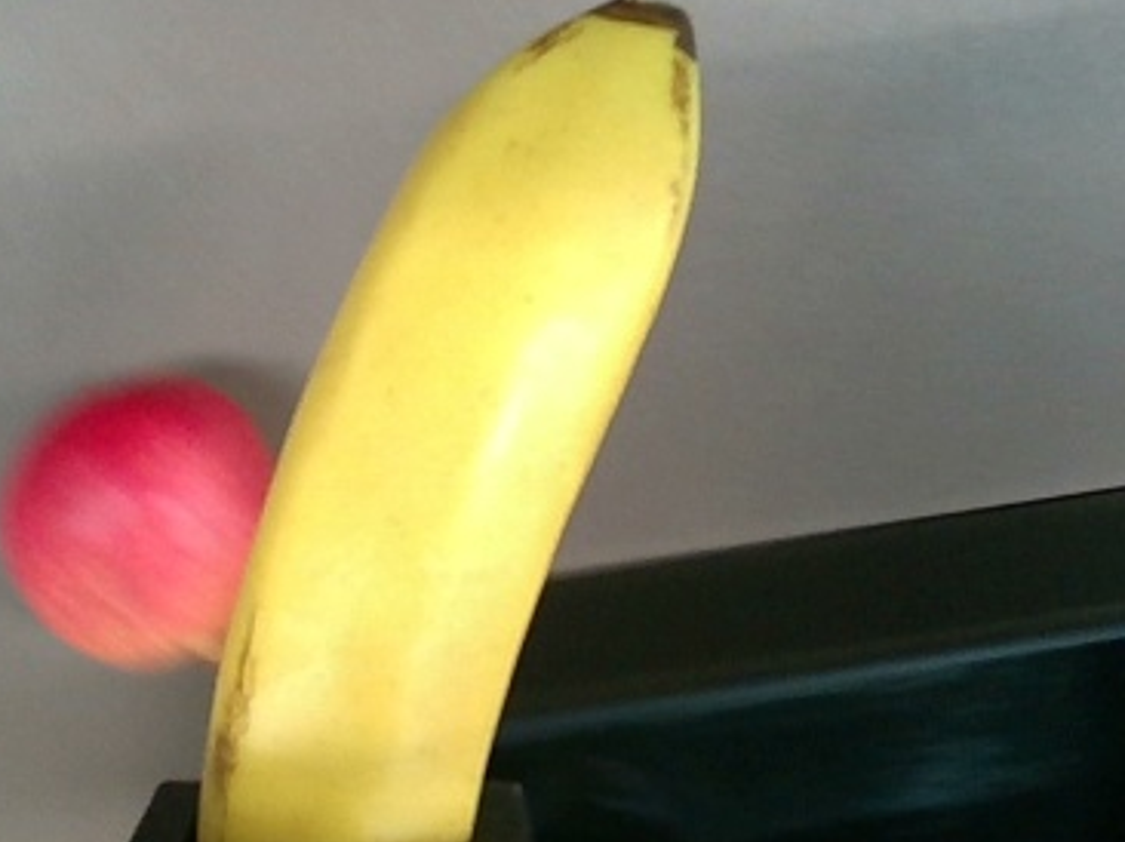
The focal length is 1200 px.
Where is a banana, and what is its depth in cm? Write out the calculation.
Pixel: (471, 373)
Edge pixels: (258, 535), (531, 607)
Apparent size = √((531 - 258)² + (607 - 535)²) = 282 px
Physical size ≈ 3.2 cm
Depth = focal length × physical size / apparent size = 1200 × 3.2 / 282 = 13.6 cm
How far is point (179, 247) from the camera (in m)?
0.349
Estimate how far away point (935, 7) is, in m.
0.340
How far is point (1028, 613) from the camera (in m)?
0.290
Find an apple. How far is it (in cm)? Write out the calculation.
Pixel: (130, 511)
Edge pixels: (89, 652), (166, 377)
Apparent size = √((166 - 89)² + (652 - 377)²) = 286 px
Physical size ≈ 7.6 cm
Depth = focal length × physical size / apparent size = 1200 × 7.6 / 286 = 31.9 cm
